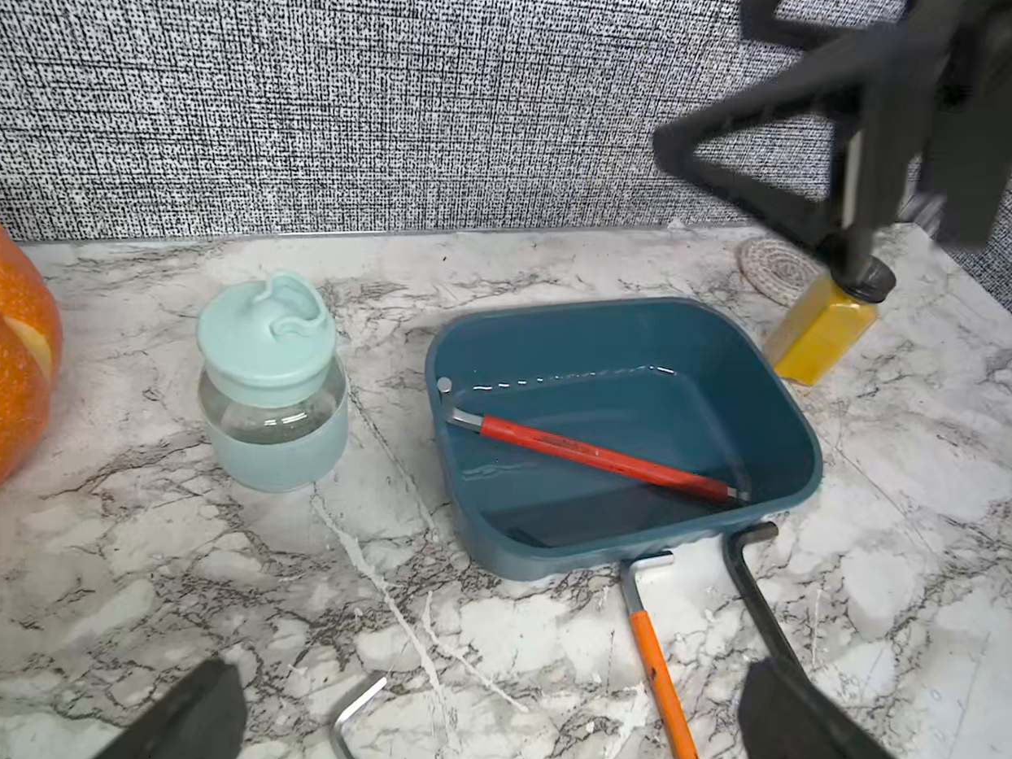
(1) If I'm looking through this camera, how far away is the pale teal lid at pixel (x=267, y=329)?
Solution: Depth: 26.7 centimetres.
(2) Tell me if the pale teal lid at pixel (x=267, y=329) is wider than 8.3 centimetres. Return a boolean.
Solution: False
